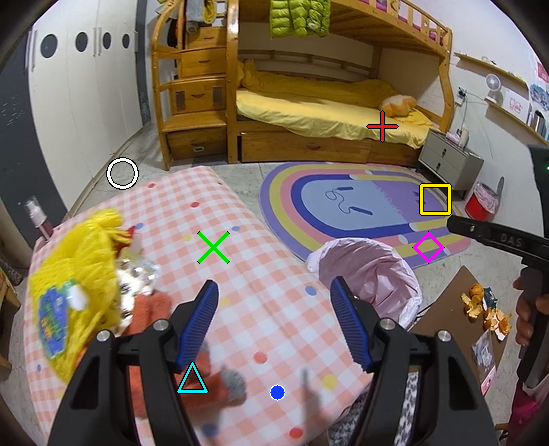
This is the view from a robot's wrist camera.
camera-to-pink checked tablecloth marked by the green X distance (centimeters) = 26.2
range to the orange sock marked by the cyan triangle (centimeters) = 13.1
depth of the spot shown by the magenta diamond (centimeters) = 87.3
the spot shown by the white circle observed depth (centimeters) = 121.7
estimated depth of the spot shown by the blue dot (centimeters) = 14.6
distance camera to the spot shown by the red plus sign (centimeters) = 125.4
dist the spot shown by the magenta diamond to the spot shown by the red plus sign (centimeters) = 93.2
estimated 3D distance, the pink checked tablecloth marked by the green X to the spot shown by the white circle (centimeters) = 147.7
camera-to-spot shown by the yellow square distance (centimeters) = 122.0
